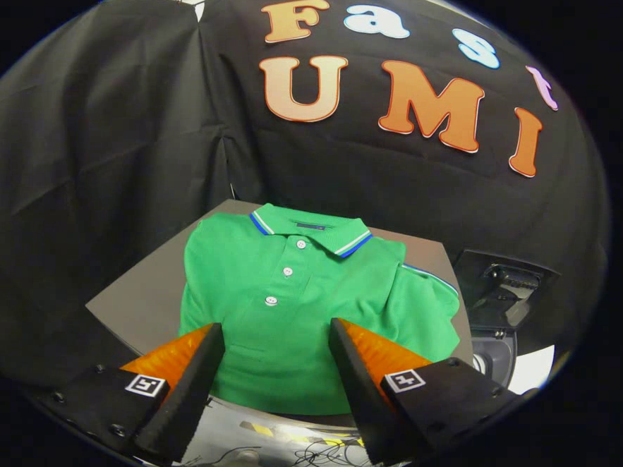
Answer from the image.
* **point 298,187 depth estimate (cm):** 95.5
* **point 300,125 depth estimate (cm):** 78.3
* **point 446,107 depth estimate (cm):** 56.9
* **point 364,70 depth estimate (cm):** 58.4
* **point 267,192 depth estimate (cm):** 102.3
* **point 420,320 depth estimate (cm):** 15.6
